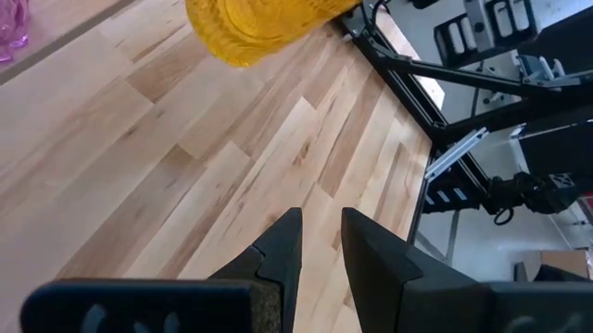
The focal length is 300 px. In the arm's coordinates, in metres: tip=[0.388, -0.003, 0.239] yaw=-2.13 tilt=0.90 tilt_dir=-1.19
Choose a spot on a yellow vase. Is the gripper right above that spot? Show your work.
Yellow vase: pixel (255, 26)
Where the gripper would land: (160, 254)
Gap right in the image: about -0.012 m, after correcting for the viewing angle (in raw pixels, the point is right of the landing spot)
Gap up in the image: about 0.117 m
Image right, in the arm's axes = (cos(yaw), sin(yaw)) = (cos(-2.13), sin(-2.13)) = (-0.531, -0.848)
Image up, in the arm's axes = (-sin(yaw), cos(yaw)) = (0.848, -0.531)
Move = gap right * image right + gap up * image up = -0.012 * (-0.531, -0.848) + 0.117 * (0.848, -0.531) = (0.106, -0.052) m
New position = tip + move = (0.388, -0.003) + (0.106, -0.052) = (0.494, -0.055) m
Length of the move = sqrt(0.106^2 + (-0.052)^2) = 0.118 m
Lined up (within 0.02 m)? 0.118 >= 0.02, so no
